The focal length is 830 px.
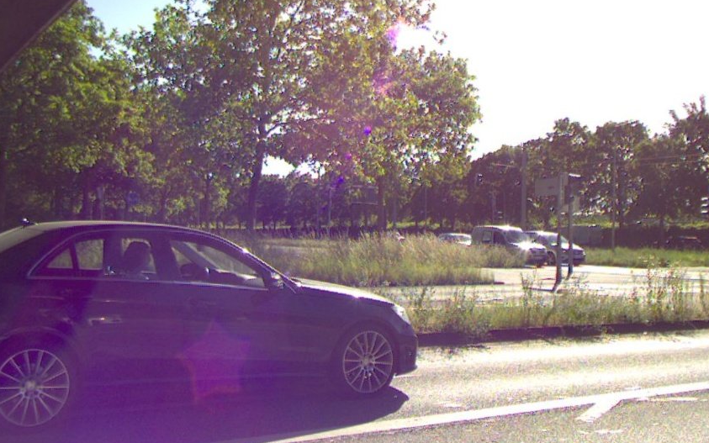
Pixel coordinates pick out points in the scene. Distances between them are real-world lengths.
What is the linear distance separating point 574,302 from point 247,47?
1182 centimetres

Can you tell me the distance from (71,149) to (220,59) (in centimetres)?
1666

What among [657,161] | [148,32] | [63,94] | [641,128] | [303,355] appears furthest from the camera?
[641,128]

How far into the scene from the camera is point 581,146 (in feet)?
252

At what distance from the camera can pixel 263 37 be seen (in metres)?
20.8

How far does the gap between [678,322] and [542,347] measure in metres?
4.03

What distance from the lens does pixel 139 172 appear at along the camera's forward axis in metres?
45.1

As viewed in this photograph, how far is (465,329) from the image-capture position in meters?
11.1

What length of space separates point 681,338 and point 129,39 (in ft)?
62.6

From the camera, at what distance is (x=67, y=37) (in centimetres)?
3215

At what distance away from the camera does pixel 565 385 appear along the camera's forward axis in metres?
7.52

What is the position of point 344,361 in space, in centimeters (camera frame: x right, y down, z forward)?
(-10, 118, 728)

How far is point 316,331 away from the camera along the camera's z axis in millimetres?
7091

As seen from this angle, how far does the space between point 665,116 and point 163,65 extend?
210 ft

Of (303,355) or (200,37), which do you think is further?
(200,37)

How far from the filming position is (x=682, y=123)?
75.2 meters

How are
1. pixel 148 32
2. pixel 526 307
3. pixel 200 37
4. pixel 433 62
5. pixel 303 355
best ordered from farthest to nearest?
pixel 433 62 → pixel 148 32 → pixel 200 37 → pixel 526 307 → pixel 303 355

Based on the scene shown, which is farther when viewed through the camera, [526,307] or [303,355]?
[526,307]

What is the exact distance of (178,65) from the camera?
21.4 m

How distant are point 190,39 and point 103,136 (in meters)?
12.8

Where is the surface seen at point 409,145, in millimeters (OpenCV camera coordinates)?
(2342, -3222, 36579)

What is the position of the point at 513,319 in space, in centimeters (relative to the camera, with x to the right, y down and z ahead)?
(220, 132, 1168)
